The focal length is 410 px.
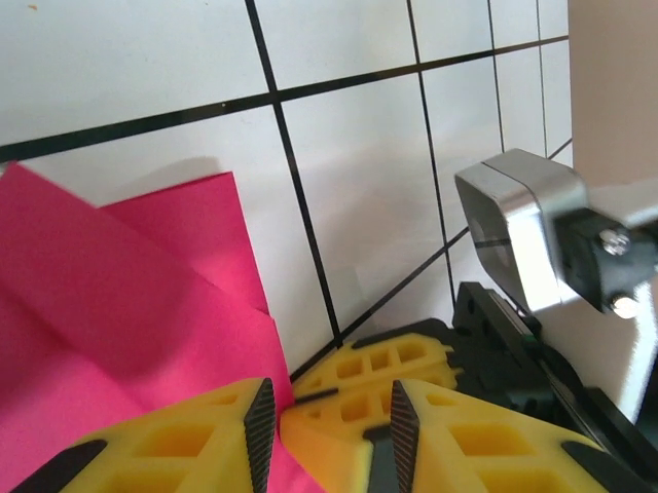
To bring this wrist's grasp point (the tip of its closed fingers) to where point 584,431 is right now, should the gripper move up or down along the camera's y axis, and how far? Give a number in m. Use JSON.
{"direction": "down", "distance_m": 0.020}

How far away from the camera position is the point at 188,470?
0.057 meters

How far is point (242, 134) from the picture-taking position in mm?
133

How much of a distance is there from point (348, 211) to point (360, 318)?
49 mm

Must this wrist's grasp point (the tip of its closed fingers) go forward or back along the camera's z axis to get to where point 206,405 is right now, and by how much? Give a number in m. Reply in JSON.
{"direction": "back", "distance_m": 0.017}

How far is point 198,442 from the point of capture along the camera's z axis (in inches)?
2.82

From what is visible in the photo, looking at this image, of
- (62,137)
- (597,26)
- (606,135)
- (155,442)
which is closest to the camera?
(155,442)

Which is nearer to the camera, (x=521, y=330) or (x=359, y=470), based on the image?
(x=359, y=470)

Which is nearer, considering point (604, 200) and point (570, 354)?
point (604, 200)

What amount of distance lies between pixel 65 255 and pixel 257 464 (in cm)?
6.6

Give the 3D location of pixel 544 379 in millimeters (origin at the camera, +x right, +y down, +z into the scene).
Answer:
(70, 42, 129)

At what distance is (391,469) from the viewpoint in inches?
4.89

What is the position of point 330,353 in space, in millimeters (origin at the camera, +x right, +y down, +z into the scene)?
(1, 44, 171)

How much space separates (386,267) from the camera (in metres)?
0.197

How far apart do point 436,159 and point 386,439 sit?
0.507ft

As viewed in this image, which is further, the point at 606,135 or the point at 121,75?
the point at 606,135

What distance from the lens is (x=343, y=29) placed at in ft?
0.540

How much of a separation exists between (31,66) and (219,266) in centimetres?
6.8

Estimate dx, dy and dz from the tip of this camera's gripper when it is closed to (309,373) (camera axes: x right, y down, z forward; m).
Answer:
(-0.008, 0.016, 0.069)

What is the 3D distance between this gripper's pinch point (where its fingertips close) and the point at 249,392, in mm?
22

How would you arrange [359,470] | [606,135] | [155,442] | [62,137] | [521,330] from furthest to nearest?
[606,135]
[521,330]
[359,470]
[62,137]
[155,442]

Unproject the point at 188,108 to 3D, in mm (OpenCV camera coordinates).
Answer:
(-41, -41, 119)

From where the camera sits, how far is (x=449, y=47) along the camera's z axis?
0.228 m

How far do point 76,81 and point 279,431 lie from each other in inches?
4.99

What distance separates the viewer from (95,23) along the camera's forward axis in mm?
100

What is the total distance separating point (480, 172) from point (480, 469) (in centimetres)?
10.1

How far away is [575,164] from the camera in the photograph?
20.04 inches
